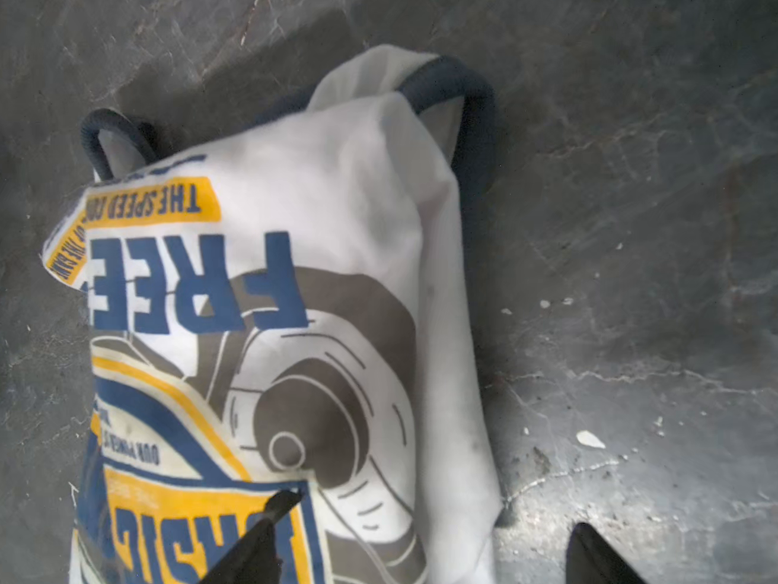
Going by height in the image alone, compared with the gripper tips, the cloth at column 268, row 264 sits higher.
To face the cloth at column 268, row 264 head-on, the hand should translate 4.6 centimetres to the left and 4.5 centimetres up.
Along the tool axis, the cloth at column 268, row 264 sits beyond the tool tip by 5.0 centimetres.
